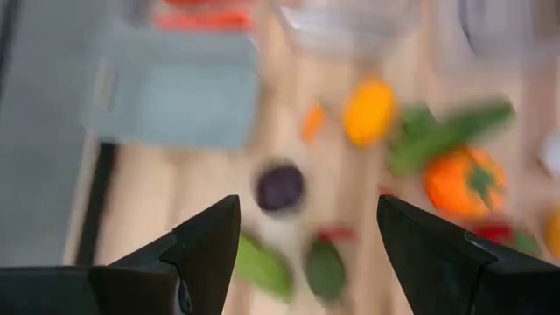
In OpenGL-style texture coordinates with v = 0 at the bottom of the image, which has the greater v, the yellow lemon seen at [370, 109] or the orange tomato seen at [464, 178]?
the yellow lemon
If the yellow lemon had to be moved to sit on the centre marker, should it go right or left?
left
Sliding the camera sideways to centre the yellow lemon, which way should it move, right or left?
right
